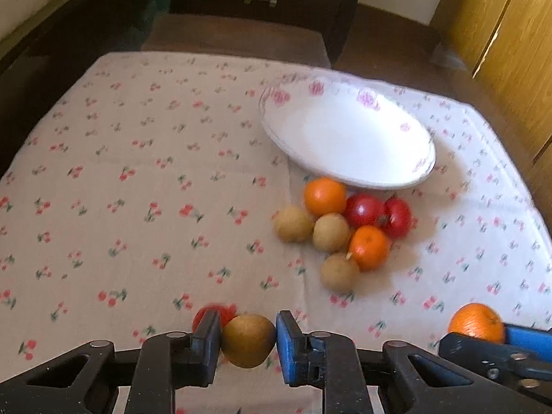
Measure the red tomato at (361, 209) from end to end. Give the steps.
True size ≈ 3.3 cm
Edge pixels: (343, 213), (383, 206)
Size in the image = √((383 − 343)² + (213 − 206)²) = 41 px
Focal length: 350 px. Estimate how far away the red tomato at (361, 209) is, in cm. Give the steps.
Depth = focal length × true size / size in the image = 350 × 3.3 / 41 = 28.2 cm
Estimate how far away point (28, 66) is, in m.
0.302
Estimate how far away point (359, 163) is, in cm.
32.7
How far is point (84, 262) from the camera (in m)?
0.228
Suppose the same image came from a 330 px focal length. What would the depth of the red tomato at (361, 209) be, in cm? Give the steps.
Depth = focal length × true size / size in the image = 330 × 3.3 / 41 = 26.6 cm
